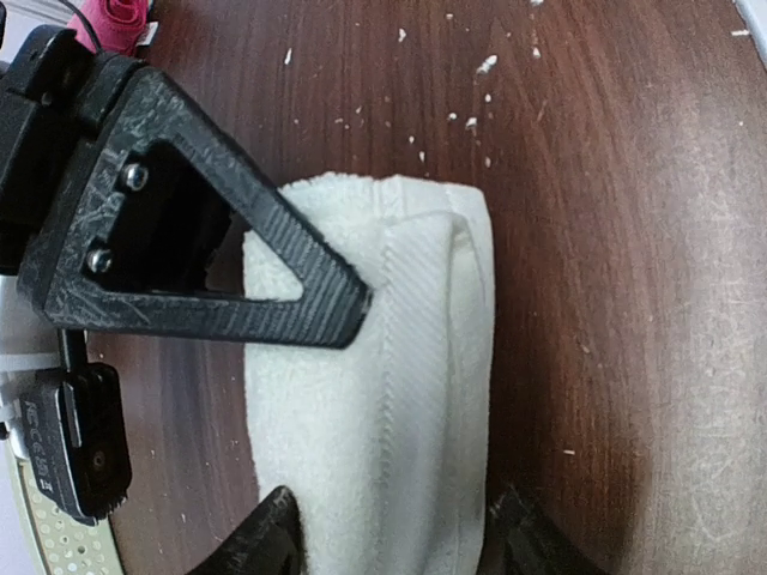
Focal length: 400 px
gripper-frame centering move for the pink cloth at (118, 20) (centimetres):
left by 24.8, then up by 21.3
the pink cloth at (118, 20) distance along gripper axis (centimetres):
25.6
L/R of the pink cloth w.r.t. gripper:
left
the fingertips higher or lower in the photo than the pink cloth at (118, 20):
lower
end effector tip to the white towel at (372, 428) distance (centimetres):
2.7
